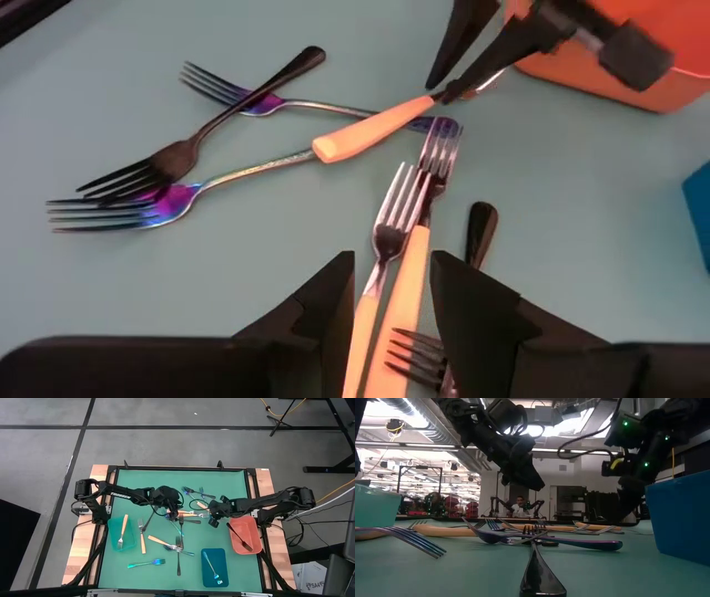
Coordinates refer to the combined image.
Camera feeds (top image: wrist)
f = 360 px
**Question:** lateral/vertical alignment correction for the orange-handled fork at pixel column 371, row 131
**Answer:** 1 millimeter to the left, then 17 millimeters up.

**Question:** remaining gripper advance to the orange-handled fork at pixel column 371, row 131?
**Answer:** 158 millimeters.

